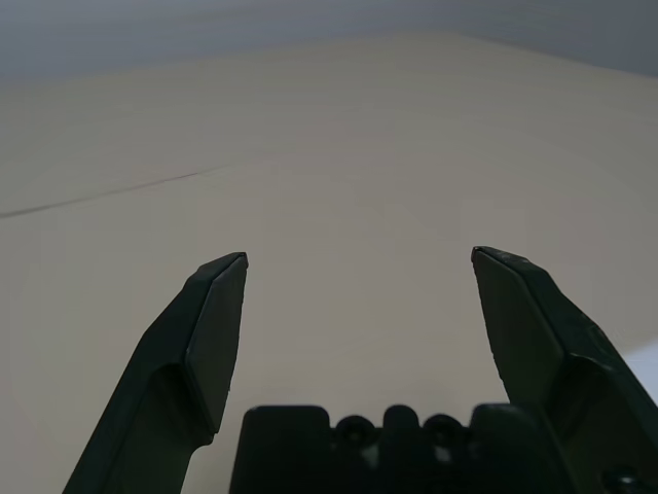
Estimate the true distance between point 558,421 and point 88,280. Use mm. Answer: 307
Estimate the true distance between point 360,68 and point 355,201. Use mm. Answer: 510
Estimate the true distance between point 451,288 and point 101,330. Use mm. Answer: 236
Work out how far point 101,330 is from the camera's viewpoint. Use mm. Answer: 256
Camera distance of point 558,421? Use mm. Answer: 82
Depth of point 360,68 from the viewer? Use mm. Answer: 792
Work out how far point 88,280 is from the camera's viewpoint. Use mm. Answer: 294
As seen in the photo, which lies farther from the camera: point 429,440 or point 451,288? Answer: point 451,288
